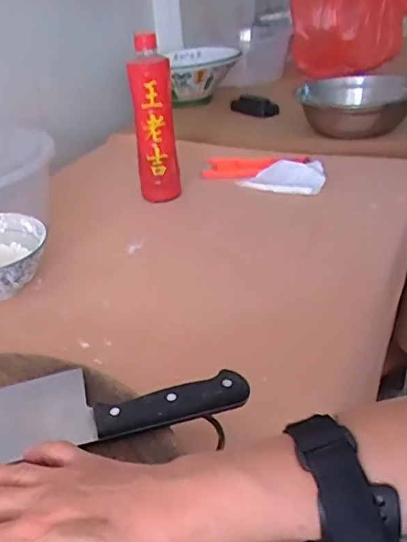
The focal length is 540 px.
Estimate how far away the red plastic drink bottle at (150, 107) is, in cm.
77.2
